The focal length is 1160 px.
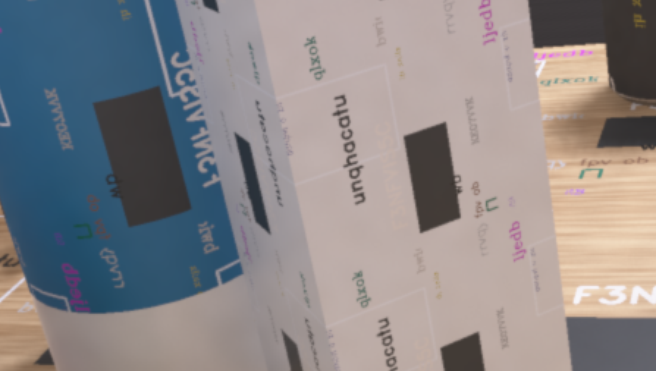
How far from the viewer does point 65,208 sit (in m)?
0.338

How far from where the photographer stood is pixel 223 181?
0.334m

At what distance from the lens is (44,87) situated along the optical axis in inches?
12.69

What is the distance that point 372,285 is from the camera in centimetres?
28.8

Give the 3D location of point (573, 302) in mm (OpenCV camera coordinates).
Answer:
(82, 39, 381)

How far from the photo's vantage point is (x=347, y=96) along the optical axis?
270mm

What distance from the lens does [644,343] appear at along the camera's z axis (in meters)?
0.351

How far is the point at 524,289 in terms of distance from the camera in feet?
1.014

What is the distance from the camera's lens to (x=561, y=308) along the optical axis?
12.45 inches

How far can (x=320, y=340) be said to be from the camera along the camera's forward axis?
11.62 inches
